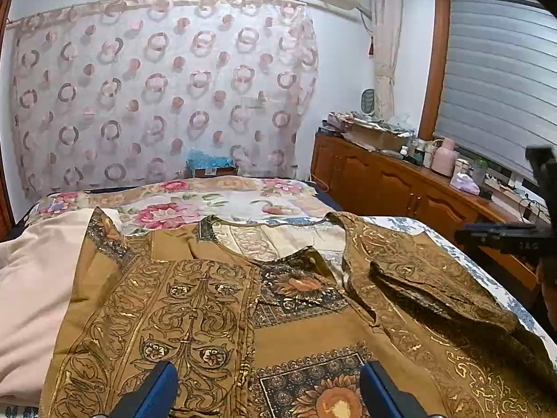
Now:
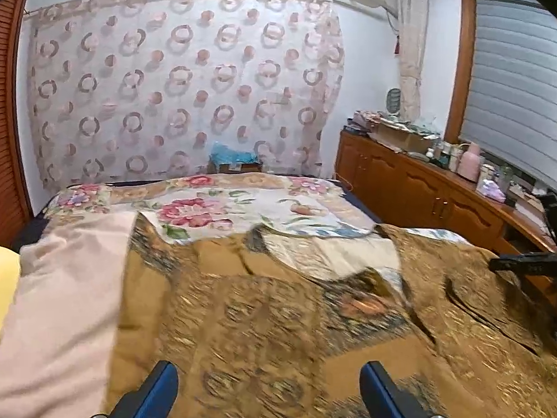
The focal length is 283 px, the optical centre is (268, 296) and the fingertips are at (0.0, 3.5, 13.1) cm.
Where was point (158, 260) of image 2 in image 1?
[110, 247]
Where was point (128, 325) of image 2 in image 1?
[78, 300]
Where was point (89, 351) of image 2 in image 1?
[45, 322]
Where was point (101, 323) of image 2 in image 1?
[58, 299]
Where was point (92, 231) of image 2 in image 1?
[58, 226]
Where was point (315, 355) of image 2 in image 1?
[245, 325]
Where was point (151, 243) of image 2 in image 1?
[106, 233]
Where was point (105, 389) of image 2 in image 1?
[54, 351]
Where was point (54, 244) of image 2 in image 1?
[27, 240]
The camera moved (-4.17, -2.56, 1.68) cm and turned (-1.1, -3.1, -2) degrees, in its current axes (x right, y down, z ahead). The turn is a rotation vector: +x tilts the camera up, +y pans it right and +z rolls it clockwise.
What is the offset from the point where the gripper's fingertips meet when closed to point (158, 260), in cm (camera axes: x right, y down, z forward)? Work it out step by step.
Match in image 1: (110, 247)
Lens distortion: too large to triangulate
Depth by eye ≈ 22.8 cm
Right of the camera ≈ -9.4 cm
Down from the camera ≈ -3.1 cm
Offset = (right, down, depth) - fingertips = (-9.4, -3.1, 22.8) - (0.0, 3.5, 13.1) = (-9.4, -6.6, 9.7) cm
Would the fingertips close on that exact spot? no
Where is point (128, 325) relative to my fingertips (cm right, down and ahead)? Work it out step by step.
Match in image 1: (78, 300)
Lens distortion: too large to triangulate
Depth by eye ≈ 17.1 cm
Right of the camera ≈ -9.3 cm
Down from the camera ≈ 2.0 cm
Offset = (right, down, depth) - fingertips = (-9.3, 2.0, 17.1) - (0.0, 3.5, 13.1) = (-9.3, -1.5, 4.0) cm
Would the fingertips close on that exact spot? no
